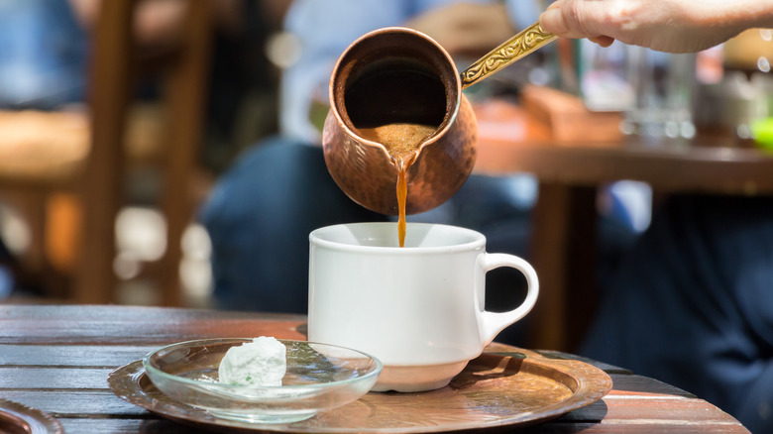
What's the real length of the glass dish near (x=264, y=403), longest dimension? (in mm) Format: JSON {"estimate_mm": 89}
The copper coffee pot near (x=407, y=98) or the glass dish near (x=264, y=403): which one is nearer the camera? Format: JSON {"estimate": "glass dish"}
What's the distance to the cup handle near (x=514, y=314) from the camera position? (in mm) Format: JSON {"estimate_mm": 647}
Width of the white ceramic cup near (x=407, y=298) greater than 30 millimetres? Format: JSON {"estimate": true}
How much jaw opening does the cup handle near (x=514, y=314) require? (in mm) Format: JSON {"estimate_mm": 27}
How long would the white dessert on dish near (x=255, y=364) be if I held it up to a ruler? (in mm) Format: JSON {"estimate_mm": 28}
